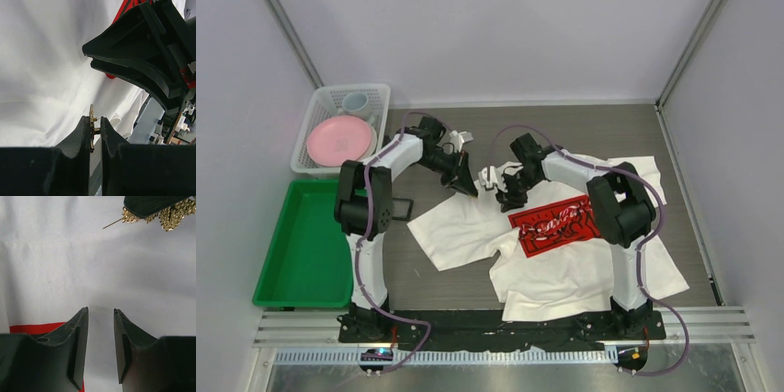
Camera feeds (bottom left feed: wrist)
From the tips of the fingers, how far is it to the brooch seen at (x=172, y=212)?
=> 99 mm
